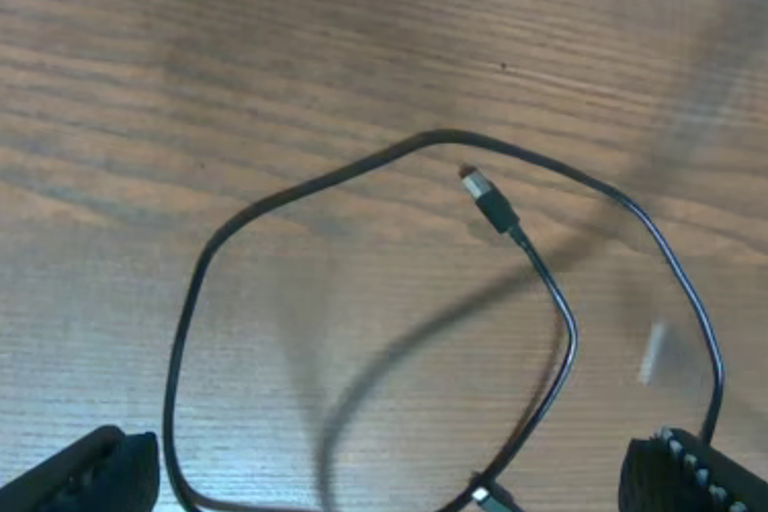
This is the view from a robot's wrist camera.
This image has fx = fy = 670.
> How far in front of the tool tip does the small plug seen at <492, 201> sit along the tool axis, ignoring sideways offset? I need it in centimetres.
Approx. 24.0cm.
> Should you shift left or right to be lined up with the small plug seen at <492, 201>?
Right.
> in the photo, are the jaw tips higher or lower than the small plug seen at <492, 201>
Lower.
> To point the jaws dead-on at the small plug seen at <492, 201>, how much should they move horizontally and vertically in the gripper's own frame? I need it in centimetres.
5.0cm to the right, then 6.3cm down.
